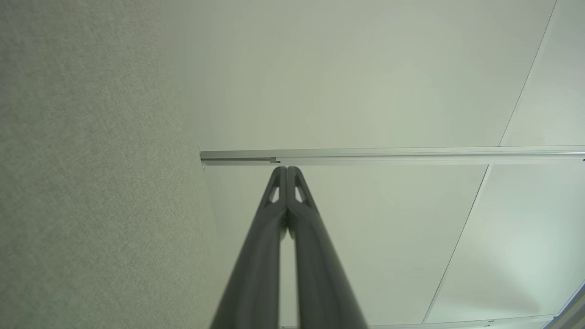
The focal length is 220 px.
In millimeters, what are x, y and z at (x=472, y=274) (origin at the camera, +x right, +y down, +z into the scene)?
(828, 554, 1012)

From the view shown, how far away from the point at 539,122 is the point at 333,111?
2.270 ft

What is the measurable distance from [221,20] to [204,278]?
59.7cm

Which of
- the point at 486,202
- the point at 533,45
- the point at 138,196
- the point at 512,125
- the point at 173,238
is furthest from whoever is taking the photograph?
the point at 486,202

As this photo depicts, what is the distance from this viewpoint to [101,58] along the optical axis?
0.614 ft

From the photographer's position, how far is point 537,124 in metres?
0.708

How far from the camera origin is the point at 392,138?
72.4 cm

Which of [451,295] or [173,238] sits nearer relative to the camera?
[173,238]

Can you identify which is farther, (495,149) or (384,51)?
(495,149)

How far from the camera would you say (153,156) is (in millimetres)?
261

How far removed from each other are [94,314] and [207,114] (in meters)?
0.576

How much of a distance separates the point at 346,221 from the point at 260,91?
0.583m

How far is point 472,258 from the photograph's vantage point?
96.5cm

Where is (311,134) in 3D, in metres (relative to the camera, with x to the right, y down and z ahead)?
(0.054, -0.070, 0.714)

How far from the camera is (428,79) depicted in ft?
2.119

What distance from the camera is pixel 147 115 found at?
9.93 inches

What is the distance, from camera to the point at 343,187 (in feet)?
2.660

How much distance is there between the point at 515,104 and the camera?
2.231ft

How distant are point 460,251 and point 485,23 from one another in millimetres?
873

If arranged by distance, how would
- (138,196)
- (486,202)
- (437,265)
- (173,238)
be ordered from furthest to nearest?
1. (437,265)
2. (486,202)
3. (173,238)
4. (138,196)

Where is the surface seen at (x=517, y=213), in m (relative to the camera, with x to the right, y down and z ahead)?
(0.888, 0.228, 0.861)

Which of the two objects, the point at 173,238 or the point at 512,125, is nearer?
the point at 173,238

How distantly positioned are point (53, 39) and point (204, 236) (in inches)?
14.13
